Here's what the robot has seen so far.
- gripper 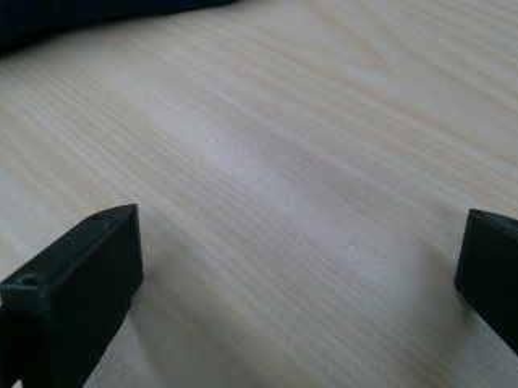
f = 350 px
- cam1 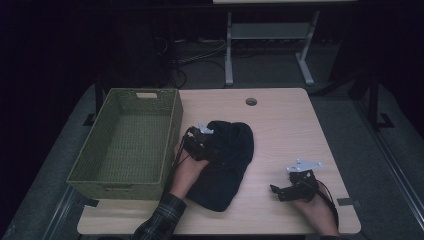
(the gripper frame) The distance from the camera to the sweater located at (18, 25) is 0.138 metres.
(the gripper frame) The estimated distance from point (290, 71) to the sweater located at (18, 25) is 0.108 metres.
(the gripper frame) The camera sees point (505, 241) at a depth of 0.070 metres.
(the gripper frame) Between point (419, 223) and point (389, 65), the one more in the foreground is point (419, 223).
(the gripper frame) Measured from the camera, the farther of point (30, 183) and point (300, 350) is point (30, 183).
